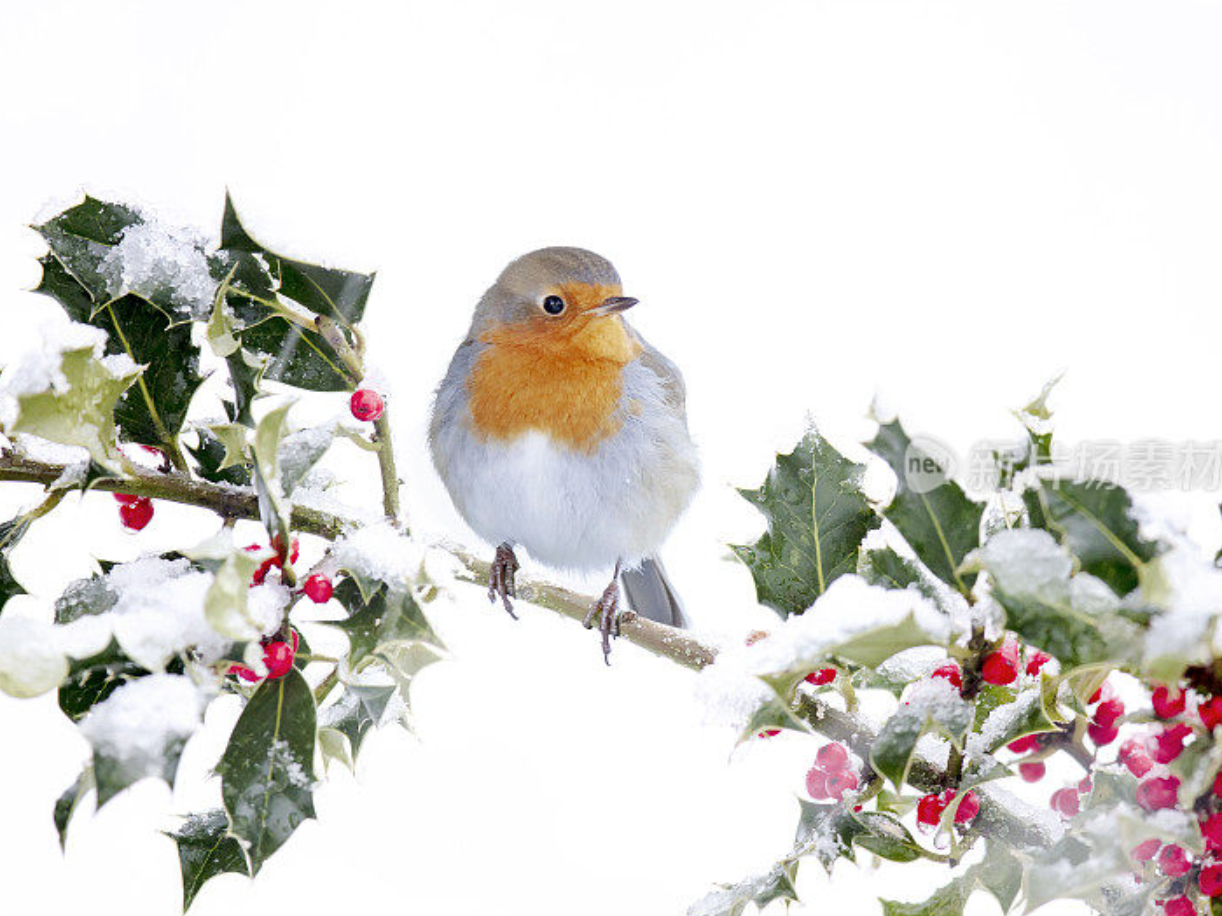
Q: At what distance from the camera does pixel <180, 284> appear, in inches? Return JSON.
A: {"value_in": 21.4}
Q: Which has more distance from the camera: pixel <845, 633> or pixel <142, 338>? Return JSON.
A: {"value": "pixel <142, 338>"}
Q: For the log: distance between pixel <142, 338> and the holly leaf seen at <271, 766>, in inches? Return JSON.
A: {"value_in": 5.4}
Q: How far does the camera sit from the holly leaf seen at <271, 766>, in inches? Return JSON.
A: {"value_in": 19.5}
